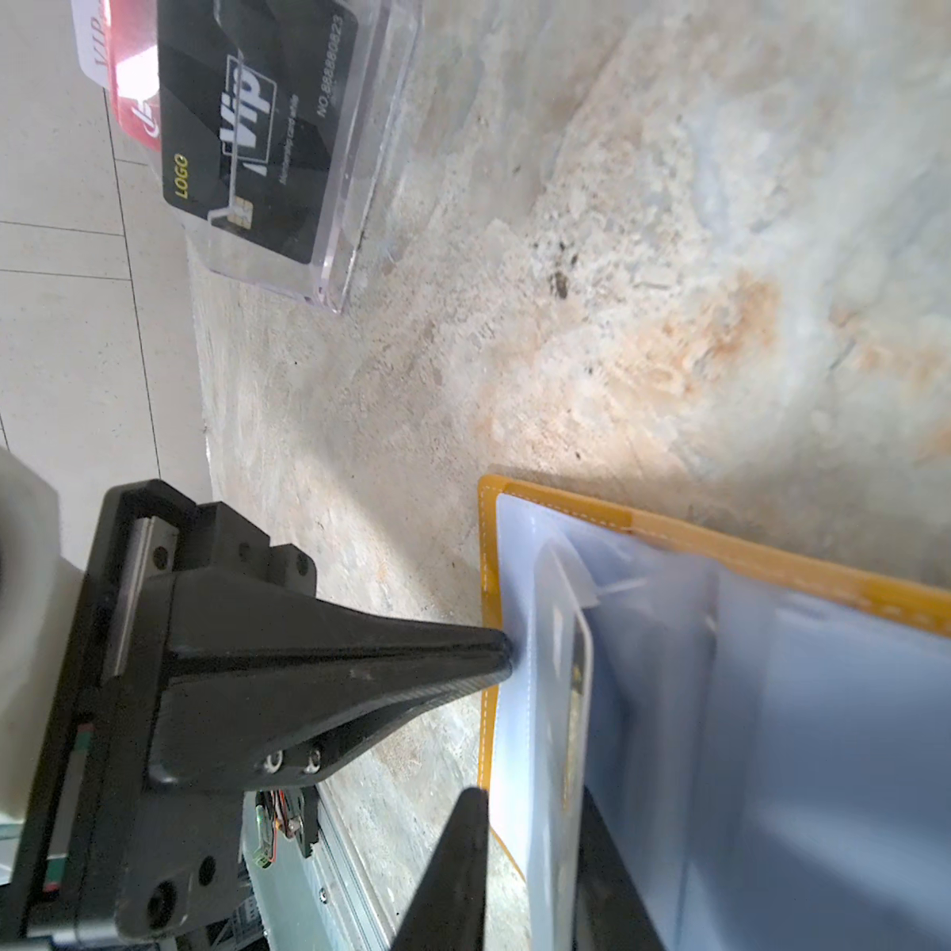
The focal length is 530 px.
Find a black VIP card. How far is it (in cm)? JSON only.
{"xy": [252, 67], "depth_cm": 16.7}
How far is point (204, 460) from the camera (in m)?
0.636
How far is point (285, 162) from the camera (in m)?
0.189
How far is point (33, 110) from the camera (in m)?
0.454
